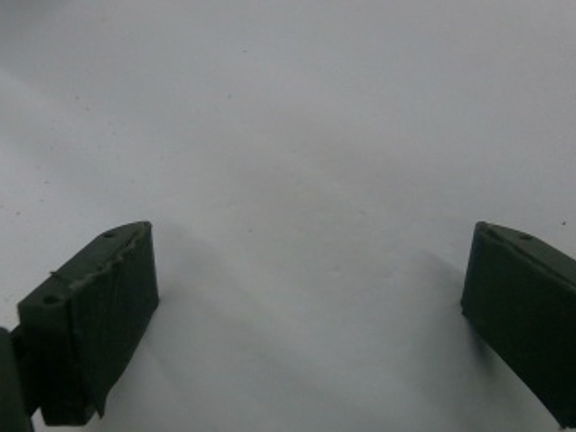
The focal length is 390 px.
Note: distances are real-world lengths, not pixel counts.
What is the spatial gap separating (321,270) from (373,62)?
89mm

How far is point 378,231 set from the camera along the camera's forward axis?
0.127 metres

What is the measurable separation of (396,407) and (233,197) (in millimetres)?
79

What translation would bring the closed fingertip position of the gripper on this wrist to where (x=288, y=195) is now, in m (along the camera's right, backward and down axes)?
(-0.004, -0.019, -0.013)

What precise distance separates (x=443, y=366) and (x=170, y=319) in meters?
0.079

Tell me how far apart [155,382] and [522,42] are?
0.608 ft

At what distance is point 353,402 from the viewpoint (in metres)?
0.106

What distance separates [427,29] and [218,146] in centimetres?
10.2

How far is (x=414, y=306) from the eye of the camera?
4.62 inches

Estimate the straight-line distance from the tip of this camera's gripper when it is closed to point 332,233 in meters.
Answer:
0.017

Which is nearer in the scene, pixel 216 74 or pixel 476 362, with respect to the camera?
pixel 476 362

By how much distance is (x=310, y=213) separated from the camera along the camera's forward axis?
12.9cm

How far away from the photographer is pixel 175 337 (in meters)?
0.113

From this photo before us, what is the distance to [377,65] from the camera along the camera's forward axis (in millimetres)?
155

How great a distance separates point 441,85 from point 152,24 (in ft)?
0.400

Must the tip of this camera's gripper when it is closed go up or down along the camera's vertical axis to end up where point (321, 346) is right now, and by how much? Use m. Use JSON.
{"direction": "down", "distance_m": 0.031}

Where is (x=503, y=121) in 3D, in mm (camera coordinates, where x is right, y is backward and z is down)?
(78, -144, -34)

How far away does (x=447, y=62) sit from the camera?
0.157 meters

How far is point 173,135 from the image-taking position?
14.1 cm

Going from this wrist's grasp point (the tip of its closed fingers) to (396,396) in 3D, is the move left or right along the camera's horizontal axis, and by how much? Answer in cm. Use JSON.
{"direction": "right", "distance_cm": 2.5}

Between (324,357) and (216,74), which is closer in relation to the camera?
(324,357)

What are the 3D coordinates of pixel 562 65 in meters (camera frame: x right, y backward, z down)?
(0.107, -0.156, -0.059)

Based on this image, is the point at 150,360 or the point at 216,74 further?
the point at 216,74

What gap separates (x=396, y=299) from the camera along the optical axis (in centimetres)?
11.8

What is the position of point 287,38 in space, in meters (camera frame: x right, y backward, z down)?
(-0.001, -0.160, -0.073)
